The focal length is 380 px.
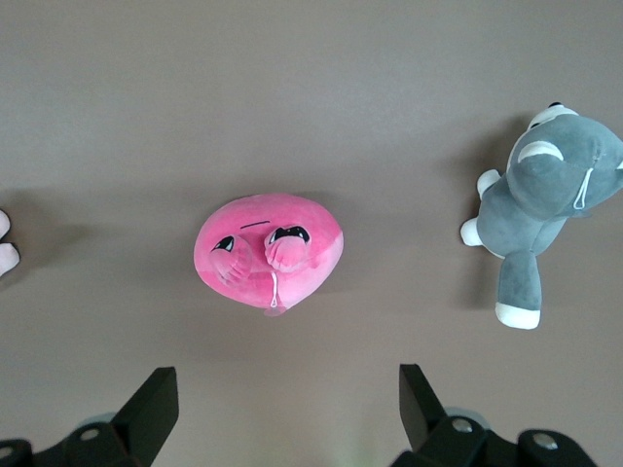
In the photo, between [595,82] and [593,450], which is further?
[593,450]

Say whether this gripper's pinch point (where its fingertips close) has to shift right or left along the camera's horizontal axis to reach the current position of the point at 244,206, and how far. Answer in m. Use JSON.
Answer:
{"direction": "left", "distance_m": 0.071}

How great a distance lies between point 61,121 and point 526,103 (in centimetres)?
64.2

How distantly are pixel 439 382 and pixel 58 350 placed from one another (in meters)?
0.63

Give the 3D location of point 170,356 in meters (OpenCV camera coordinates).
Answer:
(-0.233, 0.198, 0.610)

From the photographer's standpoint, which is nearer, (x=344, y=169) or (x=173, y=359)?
(x=344, y=169)

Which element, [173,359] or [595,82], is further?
[173,359]

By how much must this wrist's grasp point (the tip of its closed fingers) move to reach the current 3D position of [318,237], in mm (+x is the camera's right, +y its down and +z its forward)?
(16, -57, 270)

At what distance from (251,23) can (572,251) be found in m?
0.56

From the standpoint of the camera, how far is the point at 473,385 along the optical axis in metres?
0.62

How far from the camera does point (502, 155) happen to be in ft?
1.73

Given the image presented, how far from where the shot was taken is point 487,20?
486 mm

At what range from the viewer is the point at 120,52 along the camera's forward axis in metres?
0.50

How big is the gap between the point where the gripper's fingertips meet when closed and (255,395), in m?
0.52

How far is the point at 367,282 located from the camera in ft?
1.89

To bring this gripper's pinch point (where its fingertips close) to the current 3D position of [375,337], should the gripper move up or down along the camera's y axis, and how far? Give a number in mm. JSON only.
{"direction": "down", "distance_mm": 103}

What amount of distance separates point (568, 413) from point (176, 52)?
0.83 m

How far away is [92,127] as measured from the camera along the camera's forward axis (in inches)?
20.56

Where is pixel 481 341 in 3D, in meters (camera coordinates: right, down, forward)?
(0.269, 0.172, 0.601)

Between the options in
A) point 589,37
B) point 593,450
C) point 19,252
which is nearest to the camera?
point 589,37

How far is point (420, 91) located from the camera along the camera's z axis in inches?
20.01

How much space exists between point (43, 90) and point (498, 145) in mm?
633

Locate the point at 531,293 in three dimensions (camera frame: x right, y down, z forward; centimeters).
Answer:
(26.7, 7.2, 46.0)

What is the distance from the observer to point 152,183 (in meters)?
0.54

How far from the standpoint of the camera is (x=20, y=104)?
514 millimetres

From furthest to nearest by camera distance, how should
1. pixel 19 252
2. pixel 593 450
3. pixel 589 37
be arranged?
pixel 593 450 → pixel 19 252 → pixel 589 37

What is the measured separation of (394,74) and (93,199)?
18.21 inches
